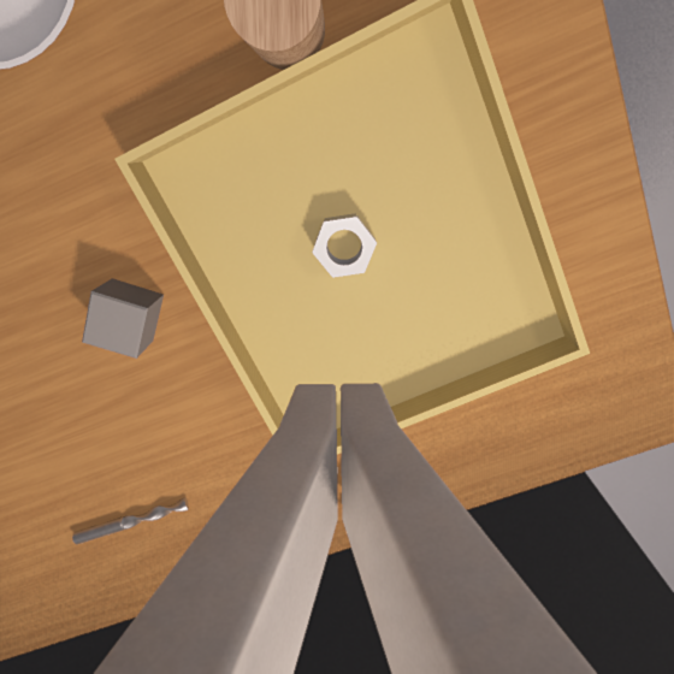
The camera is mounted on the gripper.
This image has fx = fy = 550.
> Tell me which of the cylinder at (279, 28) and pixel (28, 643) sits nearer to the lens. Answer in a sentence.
I'd say the cylinder at (279, 28).
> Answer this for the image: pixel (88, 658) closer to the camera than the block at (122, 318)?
No
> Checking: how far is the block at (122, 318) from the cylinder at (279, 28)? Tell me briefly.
Around 17.6 cm.
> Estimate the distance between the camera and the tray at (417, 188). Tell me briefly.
31.5 cm or so.
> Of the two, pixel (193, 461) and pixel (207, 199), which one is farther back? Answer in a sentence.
Pixel (193, 461) is farther.
